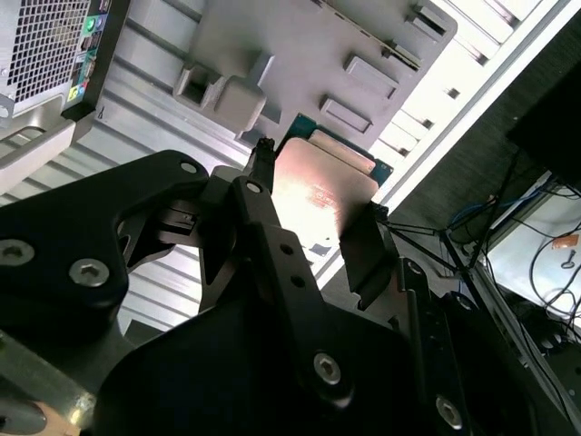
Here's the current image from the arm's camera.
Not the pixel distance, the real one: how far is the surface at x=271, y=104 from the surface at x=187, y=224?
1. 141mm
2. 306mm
2.
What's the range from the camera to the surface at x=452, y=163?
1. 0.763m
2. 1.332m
2.
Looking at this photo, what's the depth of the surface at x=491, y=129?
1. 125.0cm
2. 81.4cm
1.
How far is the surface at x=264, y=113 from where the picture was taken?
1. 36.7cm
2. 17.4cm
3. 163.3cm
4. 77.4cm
1.
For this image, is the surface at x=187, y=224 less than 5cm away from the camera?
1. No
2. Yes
1.
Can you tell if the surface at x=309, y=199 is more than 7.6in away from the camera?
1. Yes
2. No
2.
